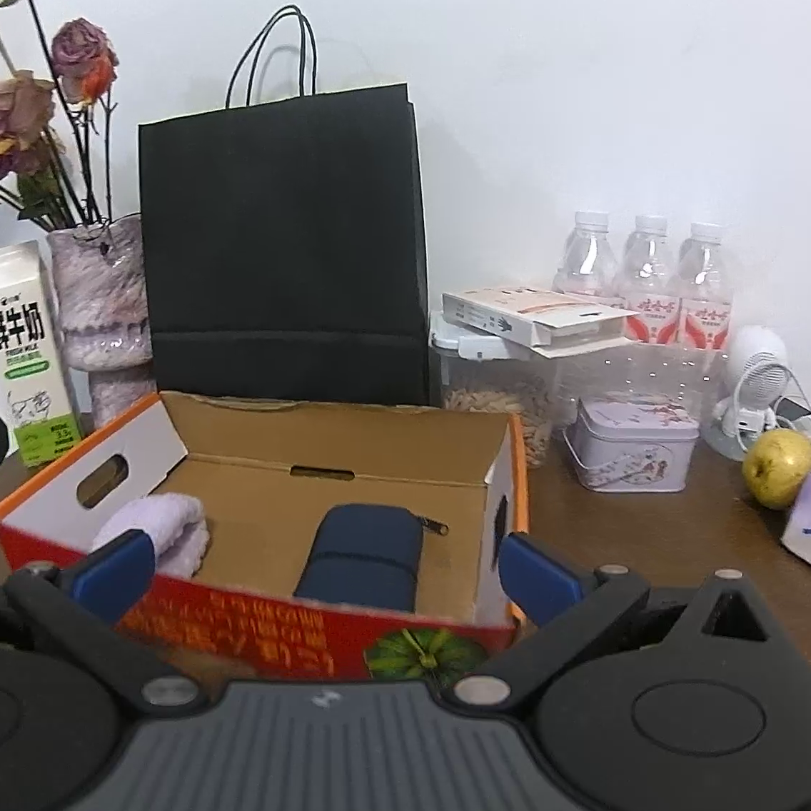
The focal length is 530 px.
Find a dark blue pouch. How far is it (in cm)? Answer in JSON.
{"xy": [363, 559], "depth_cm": 31.4}
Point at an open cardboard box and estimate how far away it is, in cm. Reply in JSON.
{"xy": [327, 445], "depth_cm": 45.7}
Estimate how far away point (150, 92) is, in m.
0.491
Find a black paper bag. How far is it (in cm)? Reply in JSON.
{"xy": [288, 251], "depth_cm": 41.9}
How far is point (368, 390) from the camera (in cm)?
44.2
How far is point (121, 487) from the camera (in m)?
0.419
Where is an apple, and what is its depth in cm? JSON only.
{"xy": [777, 458], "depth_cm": 31.8}
